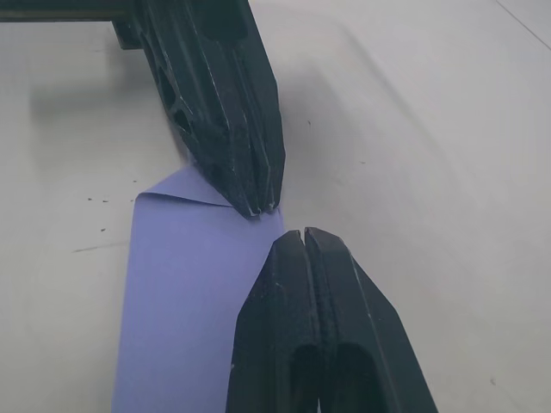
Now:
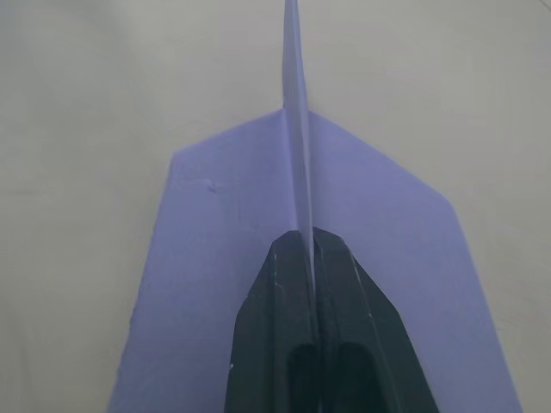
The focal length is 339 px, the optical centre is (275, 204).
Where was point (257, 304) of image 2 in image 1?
on the gripper
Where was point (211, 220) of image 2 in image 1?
hidden
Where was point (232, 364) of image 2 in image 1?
on the gripper
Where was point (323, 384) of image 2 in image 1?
on the gripper
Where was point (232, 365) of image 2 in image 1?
on the gripper
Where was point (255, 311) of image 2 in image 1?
on the gripper
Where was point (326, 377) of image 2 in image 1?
on the gripper
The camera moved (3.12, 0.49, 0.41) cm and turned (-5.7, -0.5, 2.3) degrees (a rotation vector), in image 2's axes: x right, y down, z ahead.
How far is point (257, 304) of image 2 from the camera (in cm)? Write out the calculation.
Same point in image 1: it moves with the camera, so can't triangulate
Depth by eye ≈ 6.6 cm
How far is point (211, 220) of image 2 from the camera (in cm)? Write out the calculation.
Same point in image 1: hidden, so can't triangulate
Depth by eye ≈ 10.5 cm
